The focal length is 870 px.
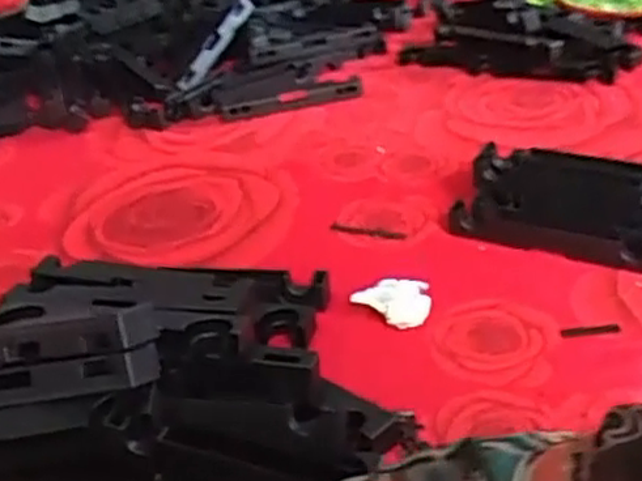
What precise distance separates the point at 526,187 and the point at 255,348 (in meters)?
0.344

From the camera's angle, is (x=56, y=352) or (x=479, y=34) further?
(x=479, y=34)

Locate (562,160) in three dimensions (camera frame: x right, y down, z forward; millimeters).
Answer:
(231, -77, 830)

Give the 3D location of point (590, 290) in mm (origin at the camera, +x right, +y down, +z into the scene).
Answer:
(230, 43, 742)

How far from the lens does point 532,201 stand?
0.824 m

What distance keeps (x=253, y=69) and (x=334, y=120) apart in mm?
200

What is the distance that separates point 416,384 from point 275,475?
16.6 cm

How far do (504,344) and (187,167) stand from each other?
1.723ft

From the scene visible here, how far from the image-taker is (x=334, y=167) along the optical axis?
42.04 inches

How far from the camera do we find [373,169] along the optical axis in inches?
40.97

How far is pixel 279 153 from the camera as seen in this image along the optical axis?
1095 millimetres

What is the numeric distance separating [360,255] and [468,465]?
1.726 ft

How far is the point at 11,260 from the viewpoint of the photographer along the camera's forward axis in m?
0.918

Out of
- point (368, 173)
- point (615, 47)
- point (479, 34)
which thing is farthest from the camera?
point (479, 34)

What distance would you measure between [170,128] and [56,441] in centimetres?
70.7

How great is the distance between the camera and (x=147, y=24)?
55.60 inches

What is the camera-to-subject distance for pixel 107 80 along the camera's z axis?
1.307m

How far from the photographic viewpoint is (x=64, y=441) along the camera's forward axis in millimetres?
561

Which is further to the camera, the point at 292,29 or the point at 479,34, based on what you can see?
the point at 292,29

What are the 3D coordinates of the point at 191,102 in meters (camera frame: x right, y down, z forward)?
(-0.186, -0.198, 1.247)

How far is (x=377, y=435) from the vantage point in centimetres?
58.7

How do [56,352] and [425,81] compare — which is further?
[425,81]

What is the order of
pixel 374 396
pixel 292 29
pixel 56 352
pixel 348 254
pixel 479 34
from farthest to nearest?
pixel 292 29, pixel 479 34, pixel 348 254, pixel 374 396, pixel 56 352
